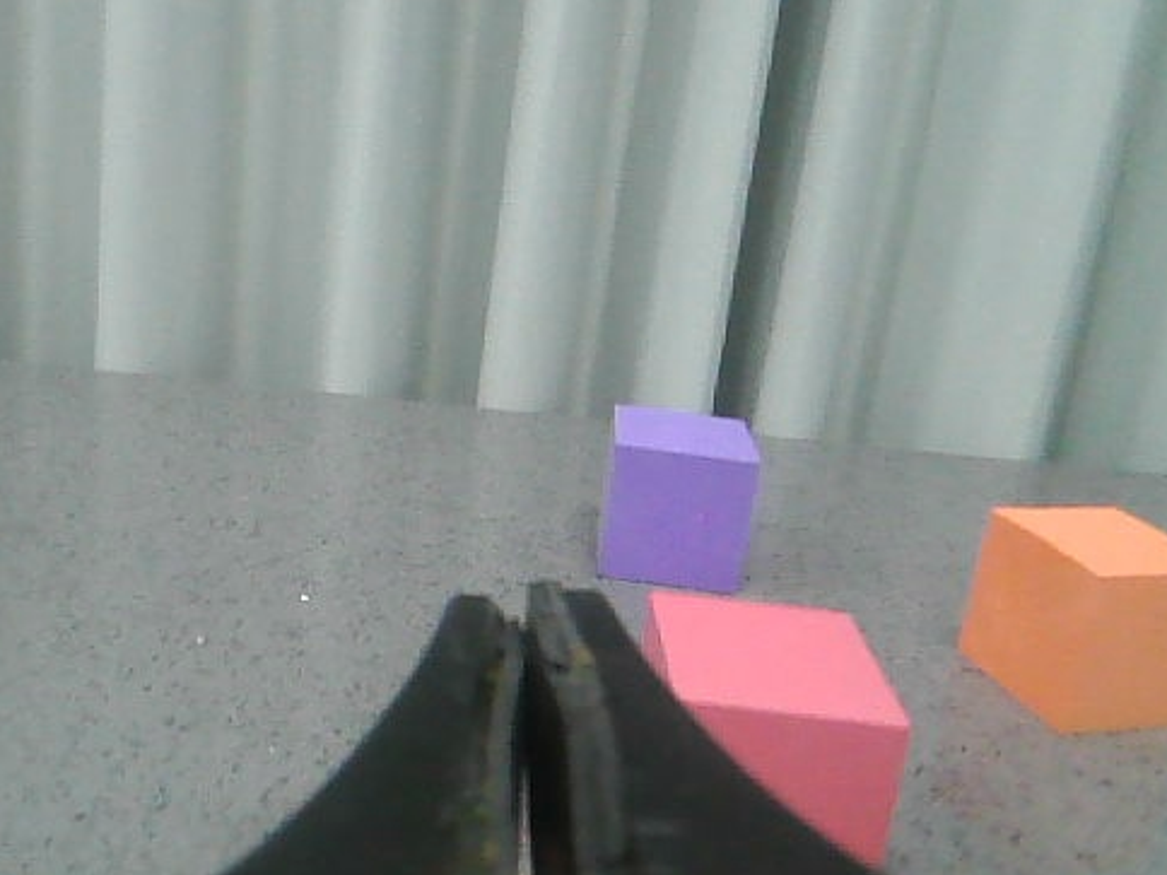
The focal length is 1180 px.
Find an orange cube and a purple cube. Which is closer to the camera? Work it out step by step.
Orange cube: pixel (1091, 615), depth ≈ 40.9 cm
Purple cube: pixel (678, 497), depth ≈ 49.3 cm
Depths: 40.9 < 49.3
Closer: orange cube
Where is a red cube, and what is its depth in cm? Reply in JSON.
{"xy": [784, 717], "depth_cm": 29.4}
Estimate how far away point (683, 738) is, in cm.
8.4
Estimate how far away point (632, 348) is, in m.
0.75
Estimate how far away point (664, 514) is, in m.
0.49
